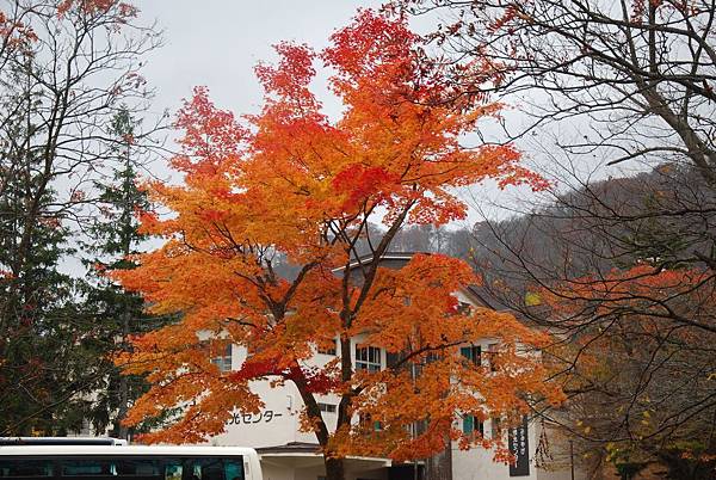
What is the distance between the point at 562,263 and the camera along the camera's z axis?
465 inches

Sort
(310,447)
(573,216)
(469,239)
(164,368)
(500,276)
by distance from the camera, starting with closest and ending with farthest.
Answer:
(573,216) → (500,276) → (469,239) → (164,368) → (310,447)

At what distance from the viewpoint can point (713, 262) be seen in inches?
324

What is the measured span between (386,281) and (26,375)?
9.33 meters

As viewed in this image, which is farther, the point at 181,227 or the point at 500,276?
the point at 181,227

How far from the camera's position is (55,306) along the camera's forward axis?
45.5 ft

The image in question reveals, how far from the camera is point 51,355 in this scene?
12.5 meters

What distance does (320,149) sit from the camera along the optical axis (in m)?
17.3

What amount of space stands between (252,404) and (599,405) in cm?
790

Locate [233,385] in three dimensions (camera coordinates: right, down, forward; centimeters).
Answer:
(-282, 328, 1809)

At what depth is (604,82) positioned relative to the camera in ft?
25.2

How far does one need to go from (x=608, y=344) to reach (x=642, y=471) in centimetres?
1400

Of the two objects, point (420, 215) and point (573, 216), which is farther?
point (420, 215)

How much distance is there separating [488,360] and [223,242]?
691cm

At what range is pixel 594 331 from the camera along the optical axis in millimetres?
15562

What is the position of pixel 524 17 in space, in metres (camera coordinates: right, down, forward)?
(1.57, -2.10, 7.54)

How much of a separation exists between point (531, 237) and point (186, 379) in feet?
30.2

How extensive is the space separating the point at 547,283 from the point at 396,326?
6888 mm

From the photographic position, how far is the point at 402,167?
1689cm

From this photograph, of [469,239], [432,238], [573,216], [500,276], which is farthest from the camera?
[432,238]

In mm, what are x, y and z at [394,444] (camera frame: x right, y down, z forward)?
(801, 4502, 17594)

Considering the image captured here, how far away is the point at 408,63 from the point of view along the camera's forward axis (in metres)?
8.35

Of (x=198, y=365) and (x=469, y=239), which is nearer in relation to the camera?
(x=469, y=239)
